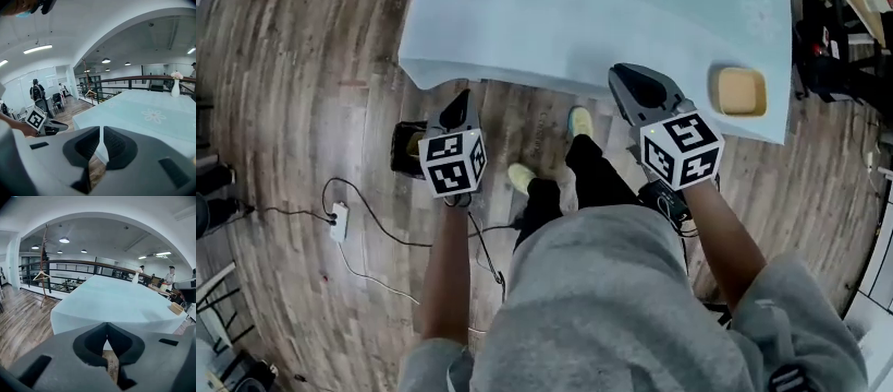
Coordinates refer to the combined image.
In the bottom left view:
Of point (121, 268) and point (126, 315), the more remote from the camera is point (121, 268).
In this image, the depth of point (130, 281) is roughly 110.6 cm.
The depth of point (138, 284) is 92.8 cm.
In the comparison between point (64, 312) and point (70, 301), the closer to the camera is point (64, 312).
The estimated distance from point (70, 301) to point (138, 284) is 112.6 cm.
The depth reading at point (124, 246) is 416.2 cm.
